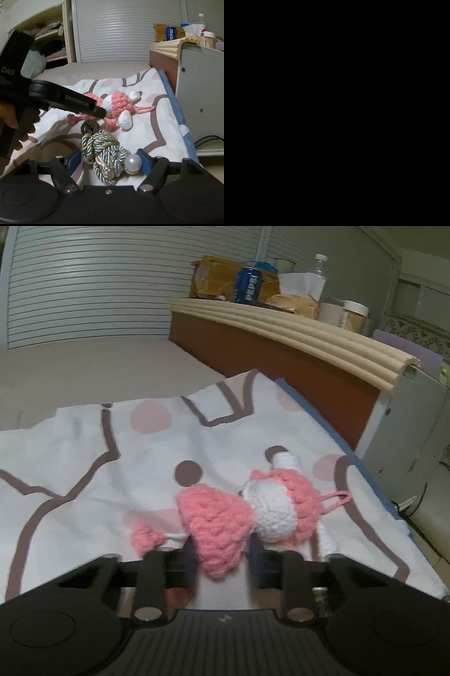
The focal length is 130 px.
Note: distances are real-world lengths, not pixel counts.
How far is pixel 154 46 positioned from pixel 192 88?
0.42 metres

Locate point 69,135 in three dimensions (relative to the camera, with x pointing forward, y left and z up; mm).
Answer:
(218, 76, -41)

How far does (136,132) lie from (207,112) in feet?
0.58

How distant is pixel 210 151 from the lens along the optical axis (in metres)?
0.26

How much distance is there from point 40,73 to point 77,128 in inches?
37.98

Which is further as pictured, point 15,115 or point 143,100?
point 143,100

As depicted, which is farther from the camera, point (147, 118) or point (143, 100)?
point (143, 100)

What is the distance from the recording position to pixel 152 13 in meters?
0.73

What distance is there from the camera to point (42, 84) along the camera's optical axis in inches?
4.40

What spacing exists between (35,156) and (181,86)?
28.8cm

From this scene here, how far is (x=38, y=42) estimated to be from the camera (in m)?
1.10

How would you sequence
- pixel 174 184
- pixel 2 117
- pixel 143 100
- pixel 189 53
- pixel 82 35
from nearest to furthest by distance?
pixel 174 184
pixel 2 117
pixel 189 53
pixel 143 100
pixel 82 35

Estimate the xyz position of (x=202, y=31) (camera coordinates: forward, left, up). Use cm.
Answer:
(38.9, -41.6, 38.1)

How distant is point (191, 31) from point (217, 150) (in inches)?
20.96

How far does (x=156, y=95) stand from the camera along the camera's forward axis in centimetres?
24.4

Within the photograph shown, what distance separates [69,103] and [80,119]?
12.3 cm

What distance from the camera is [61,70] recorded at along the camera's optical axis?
864 millimetres

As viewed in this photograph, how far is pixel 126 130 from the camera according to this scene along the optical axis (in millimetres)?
201

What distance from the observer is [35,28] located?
1046 mm

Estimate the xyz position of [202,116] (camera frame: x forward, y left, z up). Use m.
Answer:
(0.231, -0.198, -0.006)

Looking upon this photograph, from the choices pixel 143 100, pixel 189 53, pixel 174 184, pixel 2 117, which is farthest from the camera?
pixel 143 100

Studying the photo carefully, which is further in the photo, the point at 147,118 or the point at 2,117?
the point at 147,118

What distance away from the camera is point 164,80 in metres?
0.28
